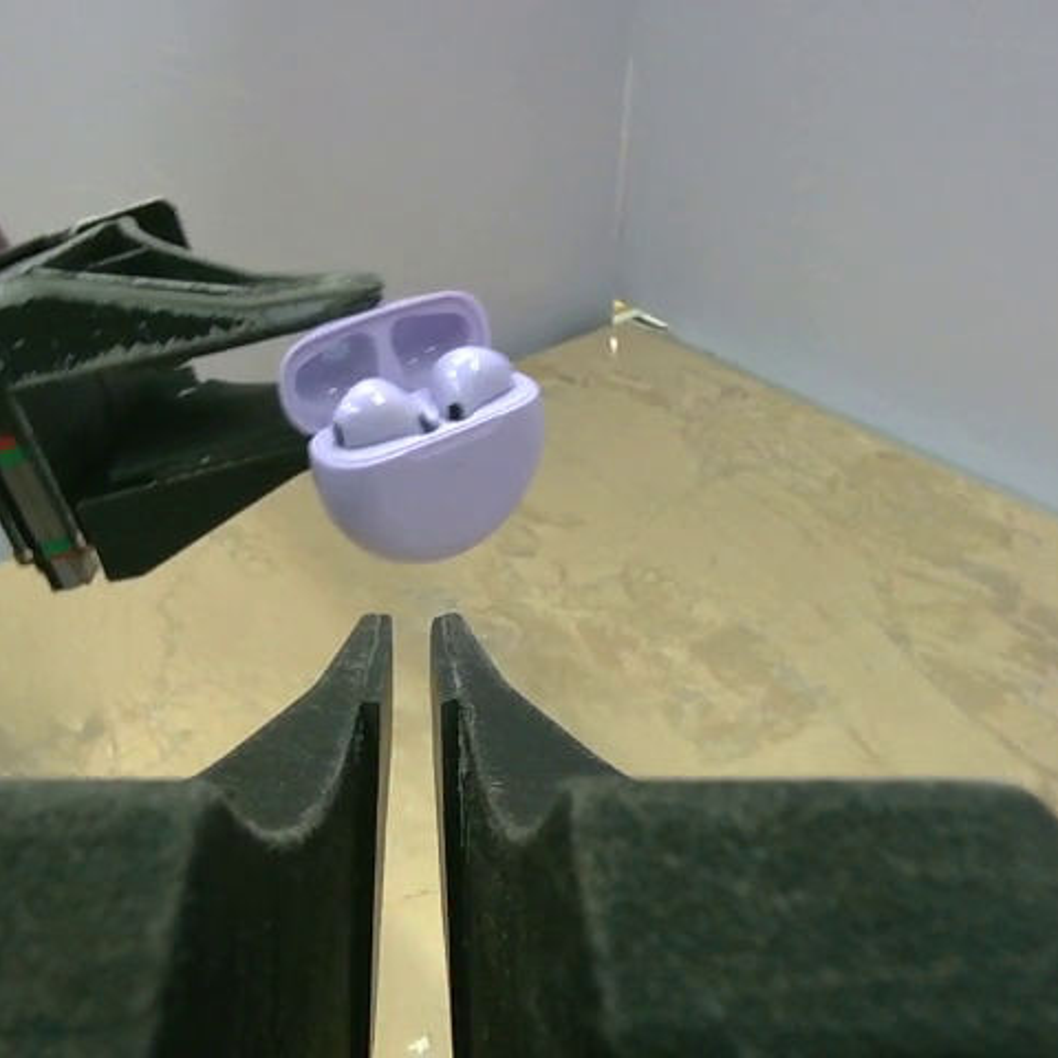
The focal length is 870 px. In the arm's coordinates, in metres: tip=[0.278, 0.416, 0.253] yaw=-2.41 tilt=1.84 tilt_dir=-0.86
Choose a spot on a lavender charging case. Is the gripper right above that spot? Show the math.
Lavender charging case: pixel (437, 472)
Where the gripper would land: below the image
Gap right in the image ≈ 0.006 m
Gap up in the image ≈ 0.029 m
Image right, in the arm's axes = (cos(yaw), sin(yaw)) = (cos(-2.41), sin(-2.41)) = (-0.744, -0.668)
Image up, in the arm's axes = (-sin(yaw), cos(yaw)) = (0.668, -0.744)
Move = gap right · image right + gap up · image up = 0.006 · (-0.744, -0.668) + 0.029 · (0.668, -0.744) = (0.015, -0.026) m
Goal = tip + move = (0.278, 0.416) + (0.015, -0.026) = (0.293, 0.390) m
Length of the move = √(0.015² + (-0.026)²) = 0.030 m
Lined up (within 0.02 m)? 0.030 ≥ 0.02, so no
